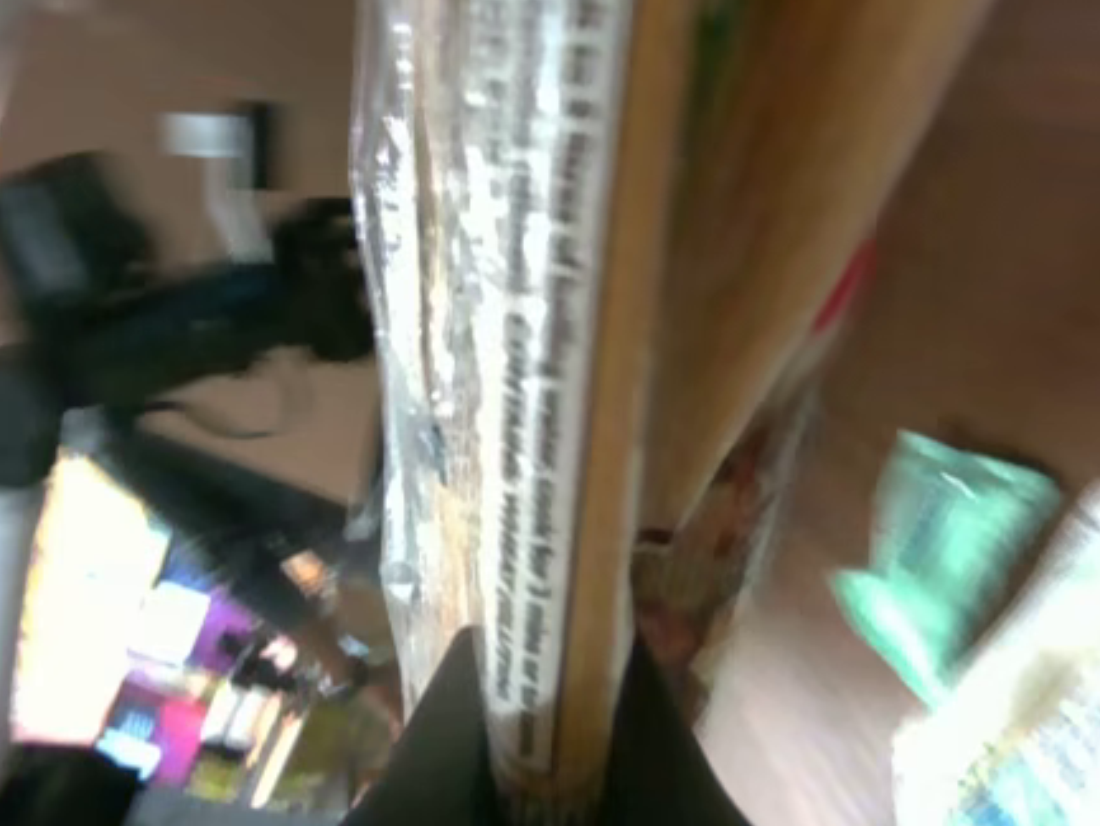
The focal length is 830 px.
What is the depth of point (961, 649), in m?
0.434
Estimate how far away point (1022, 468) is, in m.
0.444
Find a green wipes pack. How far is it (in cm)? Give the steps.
Pixel: (966, 507)
Opposite edges: (873, 647), (986, 457)
Size in the image = sqrt((986 - 873)^2 + (647 - 457)^2) = 221 px
Real size ≈ 12.3 cm
Depth = focal length * real size / size in the image = 830 * 12.3 / 221 = 46.2 cm
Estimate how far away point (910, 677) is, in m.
0.444
